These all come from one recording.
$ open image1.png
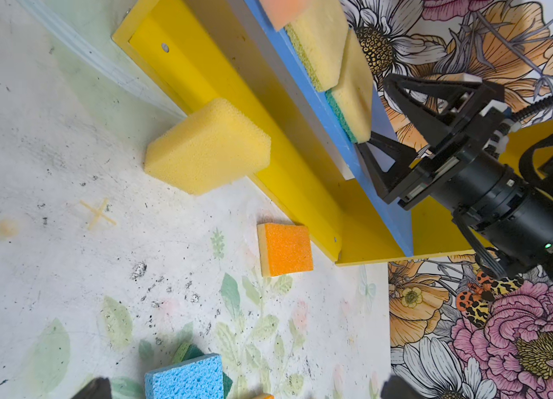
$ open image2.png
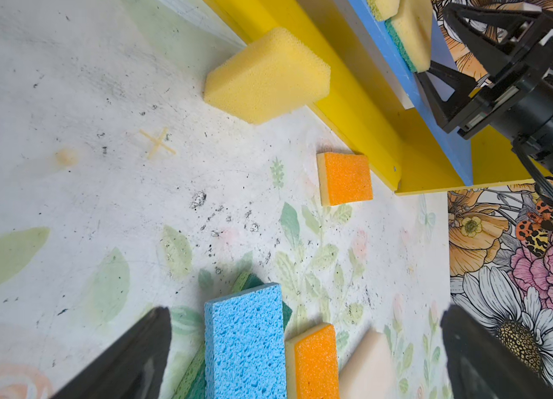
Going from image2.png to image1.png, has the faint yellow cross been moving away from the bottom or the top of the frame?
the top
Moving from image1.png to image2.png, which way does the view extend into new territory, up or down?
down
